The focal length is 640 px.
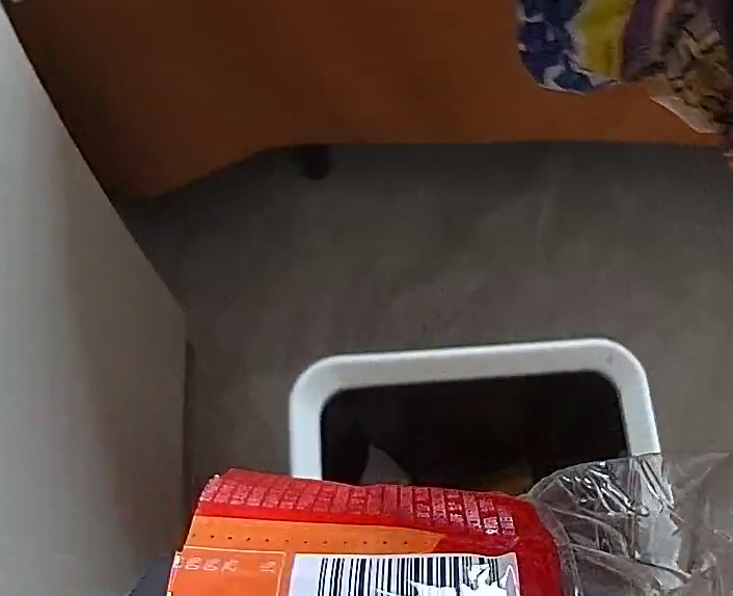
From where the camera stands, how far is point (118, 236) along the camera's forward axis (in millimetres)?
448

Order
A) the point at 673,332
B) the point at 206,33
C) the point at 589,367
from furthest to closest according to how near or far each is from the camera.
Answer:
the point at 673,332 → the point at 206,33 → the point at 589,367

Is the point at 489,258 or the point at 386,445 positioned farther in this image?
the point at 489,258

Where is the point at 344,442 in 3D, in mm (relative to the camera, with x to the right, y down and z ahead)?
(-17, 94, 413)

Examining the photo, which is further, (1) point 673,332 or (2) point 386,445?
(1) point 673,332

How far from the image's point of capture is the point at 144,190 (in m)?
0.622

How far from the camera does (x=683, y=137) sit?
614 mm

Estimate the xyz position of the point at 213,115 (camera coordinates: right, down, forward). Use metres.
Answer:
(-0.146, -0.164, 0.559)

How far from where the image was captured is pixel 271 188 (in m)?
0.775

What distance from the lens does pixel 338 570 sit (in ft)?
0.258

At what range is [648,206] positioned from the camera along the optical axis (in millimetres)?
736

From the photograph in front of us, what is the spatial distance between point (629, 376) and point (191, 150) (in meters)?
0.446

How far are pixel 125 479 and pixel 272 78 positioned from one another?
0.343 m

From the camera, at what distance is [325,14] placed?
0.463 m

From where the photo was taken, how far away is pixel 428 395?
1.263ft

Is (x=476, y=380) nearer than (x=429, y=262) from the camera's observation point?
Yes

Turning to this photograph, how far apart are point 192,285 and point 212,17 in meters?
0.348

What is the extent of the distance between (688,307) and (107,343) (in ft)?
2.002

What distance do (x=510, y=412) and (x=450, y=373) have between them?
103 millimetres

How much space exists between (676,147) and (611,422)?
56.0 cm

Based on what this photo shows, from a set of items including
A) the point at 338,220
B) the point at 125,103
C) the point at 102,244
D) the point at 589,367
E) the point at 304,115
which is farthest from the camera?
the point at 338,220

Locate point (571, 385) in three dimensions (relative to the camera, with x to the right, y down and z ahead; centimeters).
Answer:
(12.5, 5.4, 37.6)

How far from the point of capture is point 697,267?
695 millimetres
